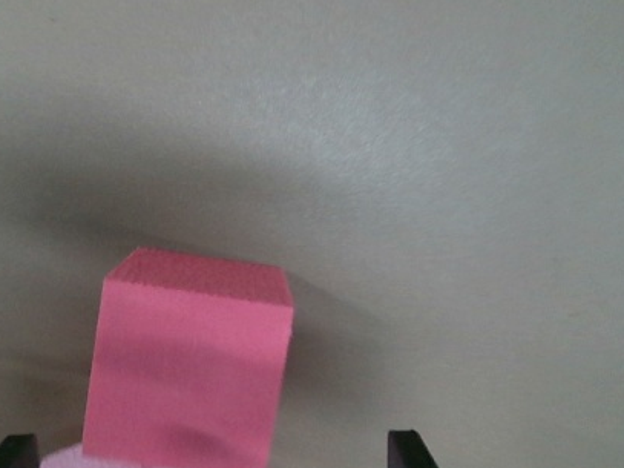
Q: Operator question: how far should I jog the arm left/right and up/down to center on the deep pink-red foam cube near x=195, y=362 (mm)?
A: left 6 millimetres and up 17 millimetres
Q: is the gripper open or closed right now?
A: it's open, with its two tips well apart.
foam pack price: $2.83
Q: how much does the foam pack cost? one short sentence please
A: the foam pack costs $2.83.
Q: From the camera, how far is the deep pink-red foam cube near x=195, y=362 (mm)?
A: 175 millimetres
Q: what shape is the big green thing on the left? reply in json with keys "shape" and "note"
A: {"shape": "block", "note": "it's pink, not green"}
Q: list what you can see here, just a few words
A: pink block, pale pinkish piece, black gripper tips, grey surface
